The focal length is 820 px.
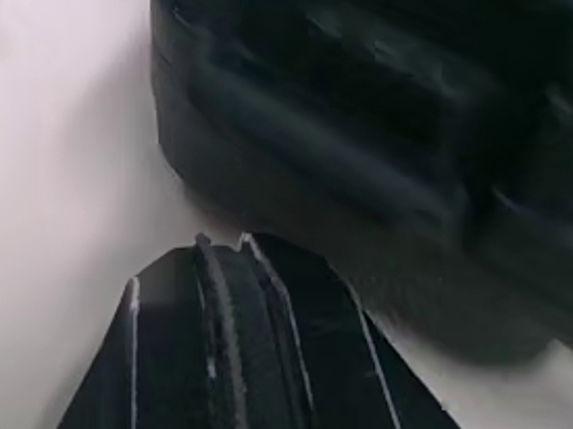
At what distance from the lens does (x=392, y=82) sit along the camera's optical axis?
8.3 centimetres

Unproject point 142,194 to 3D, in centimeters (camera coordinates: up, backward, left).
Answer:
(0.3, -11.9, 2.1)

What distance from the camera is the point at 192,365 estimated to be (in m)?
0.07

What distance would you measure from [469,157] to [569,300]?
17 millimetres

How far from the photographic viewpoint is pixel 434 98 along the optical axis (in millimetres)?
80

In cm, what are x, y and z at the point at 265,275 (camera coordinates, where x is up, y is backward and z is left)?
(-0.6, -7.6, 0.2)

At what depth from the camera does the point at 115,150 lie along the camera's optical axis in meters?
0.12

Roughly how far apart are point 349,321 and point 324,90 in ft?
0.10

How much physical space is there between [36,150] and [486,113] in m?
0.07

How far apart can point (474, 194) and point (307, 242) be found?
0.03 meters

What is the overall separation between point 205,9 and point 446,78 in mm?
30

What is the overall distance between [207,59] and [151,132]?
3.4cm

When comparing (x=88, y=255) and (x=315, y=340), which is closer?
(x=315, y=340)

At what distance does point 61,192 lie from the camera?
4.64 inches

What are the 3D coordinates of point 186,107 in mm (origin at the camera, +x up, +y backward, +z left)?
(14, -103, 13)

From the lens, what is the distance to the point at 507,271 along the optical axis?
8.4 cm

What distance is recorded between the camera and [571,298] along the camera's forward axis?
3.22 inches

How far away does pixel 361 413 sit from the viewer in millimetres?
65

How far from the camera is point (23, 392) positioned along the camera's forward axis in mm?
102
